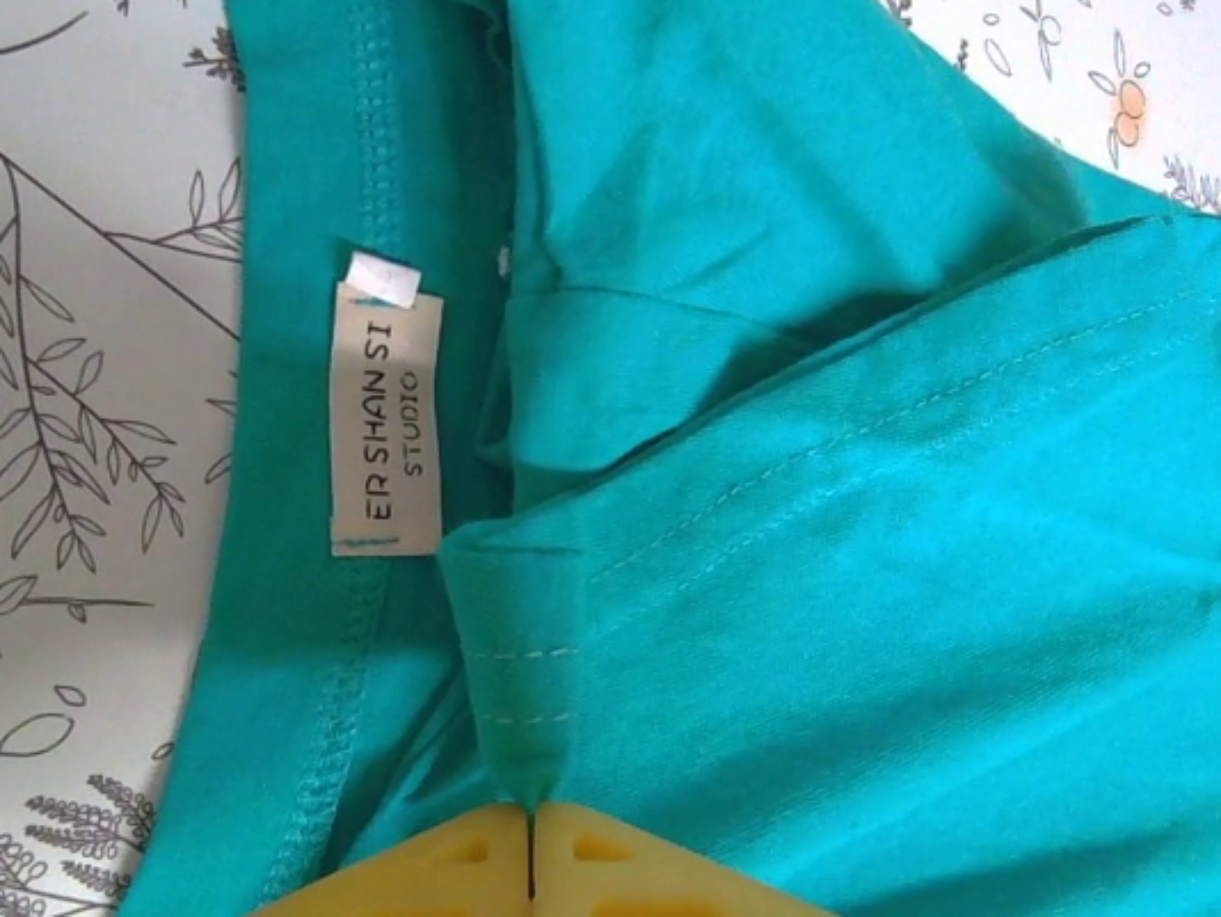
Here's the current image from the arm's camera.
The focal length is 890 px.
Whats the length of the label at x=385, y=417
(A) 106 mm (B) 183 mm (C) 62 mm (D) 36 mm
D
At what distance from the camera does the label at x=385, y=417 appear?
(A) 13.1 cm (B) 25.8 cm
A
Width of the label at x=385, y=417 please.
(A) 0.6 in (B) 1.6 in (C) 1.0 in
A
